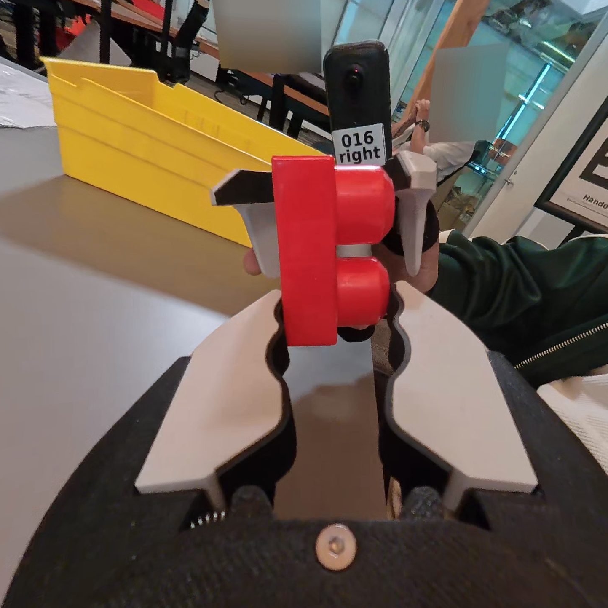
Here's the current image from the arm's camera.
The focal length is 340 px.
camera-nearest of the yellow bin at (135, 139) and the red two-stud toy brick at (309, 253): the red two-stud toy brick
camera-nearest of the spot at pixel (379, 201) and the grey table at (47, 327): the spot at pixel (379, 201)
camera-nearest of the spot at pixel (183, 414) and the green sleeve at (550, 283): the spot at pixel (183, 414)
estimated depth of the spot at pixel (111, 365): 22.5 cm
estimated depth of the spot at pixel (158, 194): 39.3 cm
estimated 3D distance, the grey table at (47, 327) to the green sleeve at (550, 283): 46.0 cm
